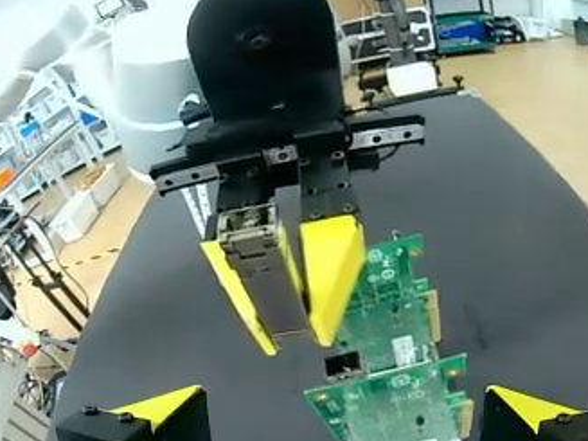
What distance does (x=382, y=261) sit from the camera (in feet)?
0.65

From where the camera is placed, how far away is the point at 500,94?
2.31 meters

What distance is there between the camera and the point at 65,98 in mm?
4047

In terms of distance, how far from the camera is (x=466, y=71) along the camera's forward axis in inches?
111.77

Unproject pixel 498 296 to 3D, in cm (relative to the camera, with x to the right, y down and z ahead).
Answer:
(18.4, 6.7, 30.3)

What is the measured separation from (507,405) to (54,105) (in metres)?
5.41

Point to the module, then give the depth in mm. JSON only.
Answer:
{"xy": [267, 263], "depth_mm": 101}

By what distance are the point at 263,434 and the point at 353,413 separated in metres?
0.17

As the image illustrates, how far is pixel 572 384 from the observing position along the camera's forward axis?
0.690ft

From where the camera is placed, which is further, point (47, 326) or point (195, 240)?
point (47, 326)

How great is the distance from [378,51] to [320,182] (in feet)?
11.24

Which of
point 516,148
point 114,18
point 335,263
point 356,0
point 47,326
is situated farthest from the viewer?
point 114,18

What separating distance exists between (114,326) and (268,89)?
0.42 metres

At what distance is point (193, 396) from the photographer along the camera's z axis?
0.10 m

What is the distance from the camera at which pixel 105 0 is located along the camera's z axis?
3262 mm

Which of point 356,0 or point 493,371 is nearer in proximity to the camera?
point 493,371

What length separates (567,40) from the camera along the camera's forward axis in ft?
10.17

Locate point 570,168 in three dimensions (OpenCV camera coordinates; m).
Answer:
(1.327, -0.294, 1.485)

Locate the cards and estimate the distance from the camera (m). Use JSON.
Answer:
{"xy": [392, 382], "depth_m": 0.135}
